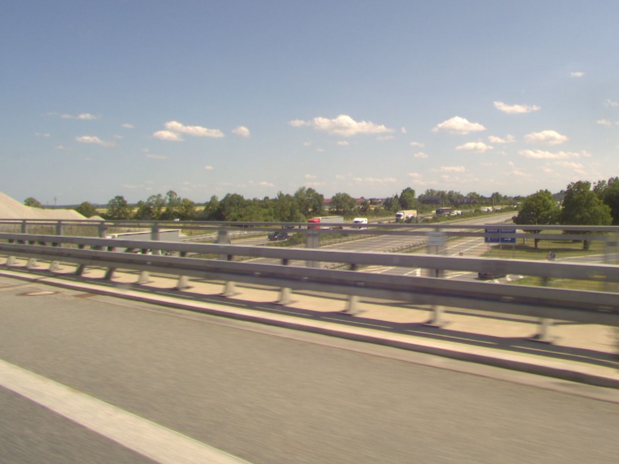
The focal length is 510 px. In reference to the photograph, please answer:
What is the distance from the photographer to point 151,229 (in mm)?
12401

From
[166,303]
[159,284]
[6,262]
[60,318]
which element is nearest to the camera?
[60,318]

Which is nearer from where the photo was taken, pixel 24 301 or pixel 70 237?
pixel 24 301

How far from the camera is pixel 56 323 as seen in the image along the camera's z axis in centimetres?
767

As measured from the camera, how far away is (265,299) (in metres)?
8.42

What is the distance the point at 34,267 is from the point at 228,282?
7.49 metres

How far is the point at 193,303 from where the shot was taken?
334 inches

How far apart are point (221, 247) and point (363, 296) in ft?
10.7

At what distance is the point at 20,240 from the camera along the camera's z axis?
49.1 feet

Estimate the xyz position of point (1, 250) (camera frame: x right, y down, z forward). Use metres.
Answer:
(-8.14, 0.44, 14.98)

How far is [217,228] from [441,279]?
19.6 feet

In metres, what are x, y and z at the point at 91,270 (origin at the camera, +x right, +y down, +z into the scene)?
(-5.08, 0.85, 12.99)

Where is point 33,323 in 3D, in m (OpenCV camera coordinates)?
(-3.72, 1.19, 7.63)

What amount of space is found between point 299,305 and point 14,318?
4.05m

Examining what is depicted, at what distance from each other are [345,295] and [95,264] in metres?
6.78

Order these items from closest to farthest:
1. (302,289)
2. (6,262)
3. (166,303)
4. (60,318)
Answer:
(302,289)
(60,318)
(166,303)
(6,262)

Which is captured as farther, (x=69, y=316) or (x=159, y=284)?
(x=159, y=284)

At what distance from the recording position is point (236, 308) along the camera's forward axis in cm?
788

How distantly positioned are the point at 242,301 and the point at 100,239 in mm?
5005

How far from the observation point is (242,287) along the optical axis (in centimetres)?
949

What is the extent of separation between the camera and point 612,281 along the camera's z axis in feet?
15.4

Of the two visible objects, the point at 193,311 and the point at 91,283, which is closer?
the point at 193,311

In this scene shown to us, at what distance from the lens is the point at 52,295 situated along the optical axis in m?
10.1
